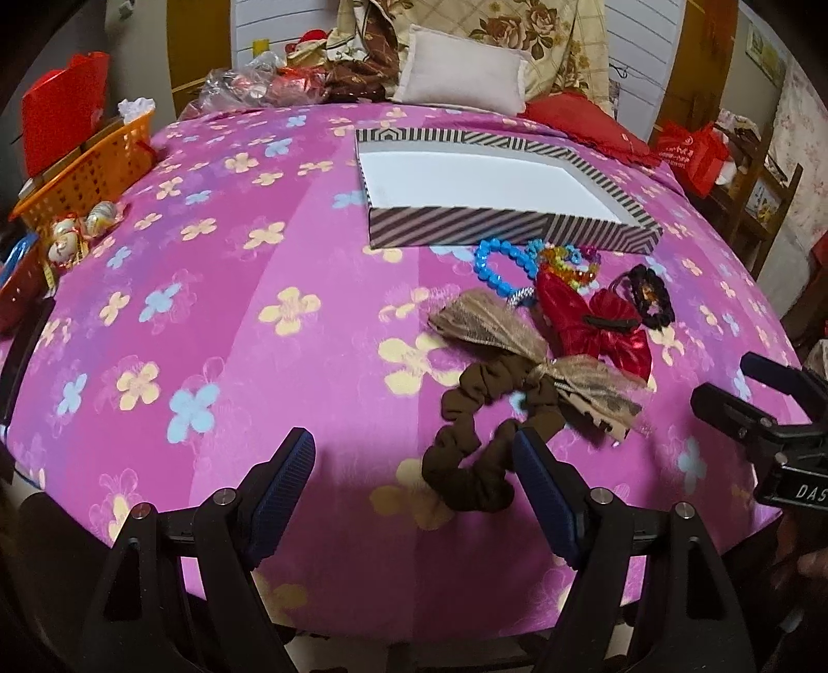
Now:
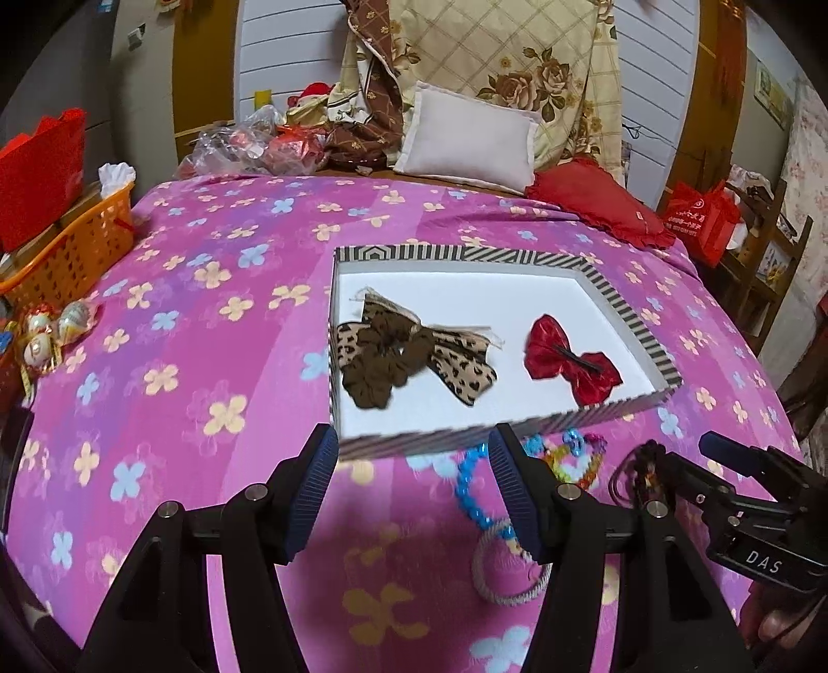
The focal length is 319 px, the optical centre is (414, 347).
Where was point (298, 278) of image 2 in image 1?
[321, 158]
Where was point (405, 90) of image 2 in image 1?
[400, 32]
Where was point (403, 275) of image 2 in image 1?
[413, 154]
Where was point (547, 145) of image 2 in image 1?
[537, 80]
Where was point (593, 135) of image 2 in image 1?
[581, 71]
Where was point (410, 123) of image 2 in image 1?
[406, 61]
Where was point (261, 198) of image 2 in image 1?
[273, 120]
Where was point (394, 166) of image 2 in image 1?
[392, 97]
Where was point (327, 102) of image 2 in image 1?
[326, 45]
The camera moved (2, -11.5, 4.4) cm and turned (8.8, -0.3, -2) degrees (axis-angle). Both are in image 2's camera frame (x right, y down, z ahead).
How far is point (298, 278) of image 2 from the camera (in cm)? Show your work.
In image 1: (321, 158)
Lens distortion: too large to triangulate
Estimated depth ≈ 33.7 cm
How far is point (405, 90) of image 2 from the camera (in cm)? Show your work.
In image 1: (400, 32)
Lens distortion: too large to triangulate
Estimated depth ≈ 75.9 cm
